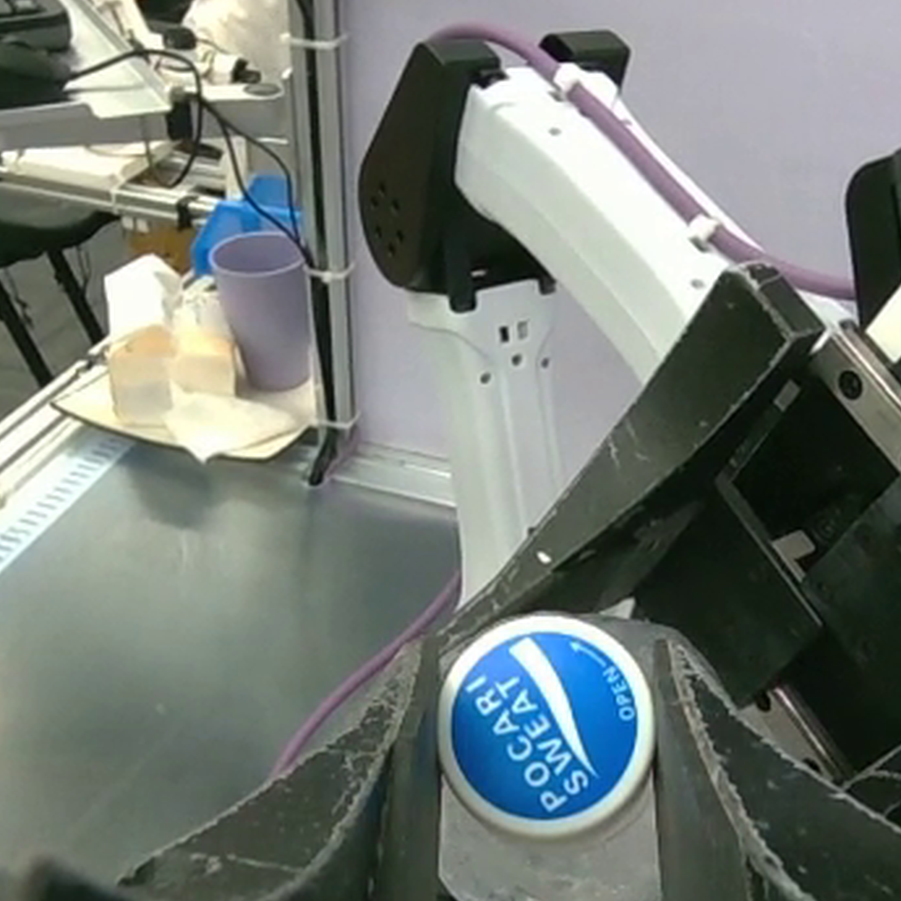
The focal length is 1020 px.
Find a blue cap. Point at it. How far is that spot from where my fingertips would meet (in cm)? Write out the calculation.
Where the fingertips would meet: at (554, 675), depth ≈ 14.9 cm
Blue cap: at (547, 701), depth ≈ 13.3 cm
Forward = object depth − fingertip depth = 13.3 − 14.9 = -1.6 cm
Right of the fingertips ≈ -0.1 cm
Down from the fingertips ≈ 0.1 cm
Total distance = √(forward² + right² + down²) = √((-1.6)² + (-0.1)² + 0.1²) = 1.6 cm
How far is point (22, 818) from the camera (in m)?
0.613
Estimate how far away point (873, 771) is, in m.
0.181
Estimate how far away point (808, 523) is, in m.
0.225
